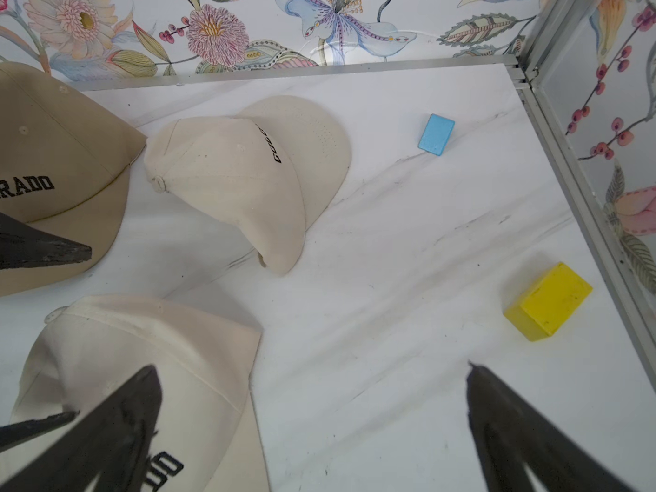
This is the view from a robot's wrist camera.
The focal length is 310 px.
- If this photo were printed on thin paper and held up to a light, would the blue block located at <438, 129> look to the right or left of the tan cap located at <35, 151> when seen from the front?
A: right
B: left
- A
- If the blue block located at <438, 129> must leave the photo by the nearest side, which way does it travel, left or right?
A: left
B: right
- B
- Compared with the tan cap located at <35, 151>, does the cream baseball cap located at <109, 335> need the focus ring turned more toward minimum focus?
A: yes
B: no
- A
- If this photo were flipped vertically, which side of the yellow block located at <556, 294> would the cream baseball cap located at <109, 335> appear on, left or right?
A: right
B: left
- B
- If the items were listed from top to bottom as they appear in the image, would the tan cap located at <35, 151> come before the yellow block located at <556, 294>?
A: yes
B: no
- A
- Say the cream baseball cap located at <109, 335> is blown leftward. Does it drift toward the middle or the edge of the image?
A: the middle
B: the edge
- B
